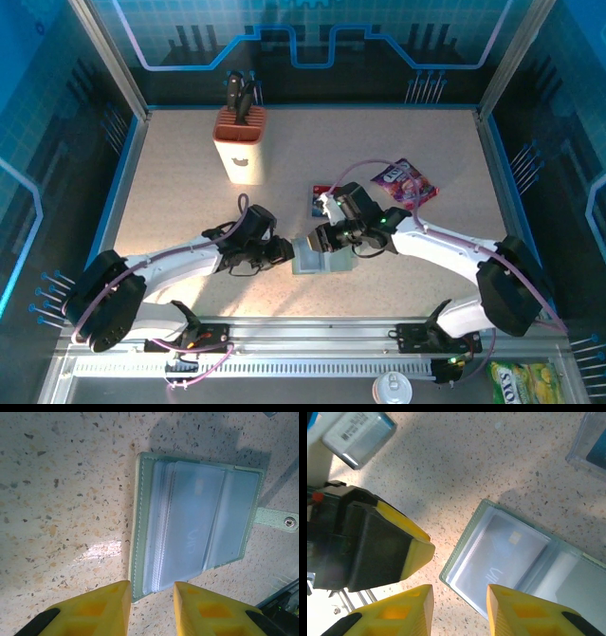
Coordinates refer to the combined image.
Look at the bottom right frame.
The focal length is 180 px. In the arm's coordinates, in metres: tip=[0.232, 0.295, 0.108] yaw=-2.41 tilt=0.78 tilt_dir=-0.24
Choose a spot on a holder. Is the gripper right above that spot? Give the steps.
Holder: pixel (470, 533)
Going straight down, the gripper lands at: (505, 576)
Gap right in the image ≈ -0.034 m
Gap up in the image ≈ 0.041 m
Image right, in the arm's axes = (cos(yaw), sin(yaw)) = (cos(-2.41), sin(-2.41)) = (-0.744, -0.668)
Image up, in the arm's axes = (-sin(yaw), cos(yaw)) = (0.668, -0.744)
Move = gap right × image right + gap up × image up = -0.034 × (-0.744, -0.668) + 0.041 × (0.668, -0.744) = (0.053, -0.008) m
New position = tip + move = (0.232, 0.295) + (0.053, -0.008) = (0.285, 0.287) m
Length of the move = √(0.053² + (-0.008)²) = 0.054 m
Lined up (within 0.02 m)? 0.054 ≥ 0.02, so no
